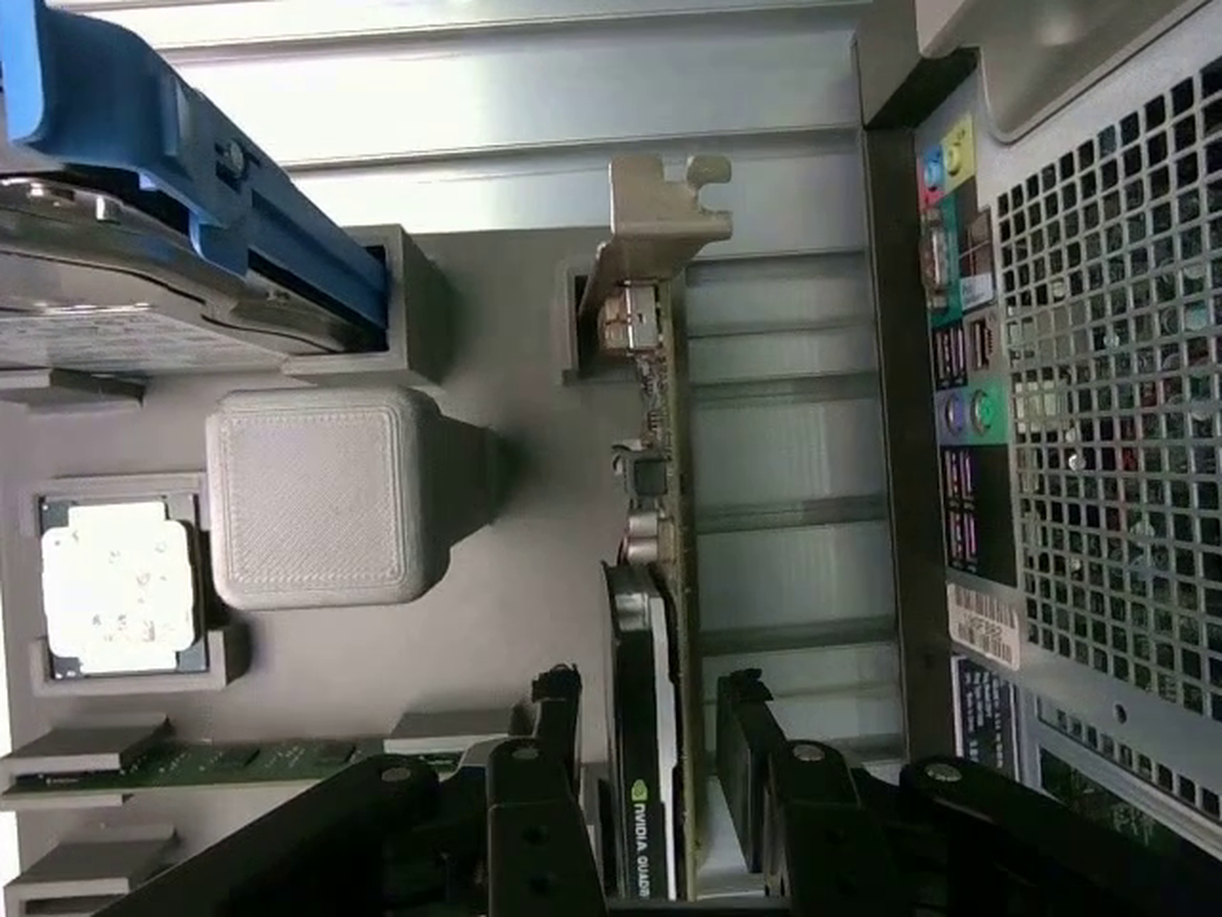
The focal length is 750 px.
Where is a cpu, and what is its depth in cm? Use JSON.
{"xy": [117, 595], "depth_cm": 21.8}
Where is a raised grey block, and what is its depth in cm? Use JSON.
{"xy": [314, 495], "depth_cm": 9.5}
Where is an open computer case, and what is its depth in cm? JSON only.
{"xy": [1108, 383], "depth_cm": 15.0}
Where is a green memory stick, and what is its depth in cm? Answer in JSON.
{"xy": [212, 761], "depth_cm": 22.1}
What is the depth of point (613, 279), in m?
0.15
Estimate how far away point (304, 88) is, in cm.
23.8
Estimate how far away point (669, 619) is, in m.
0.16
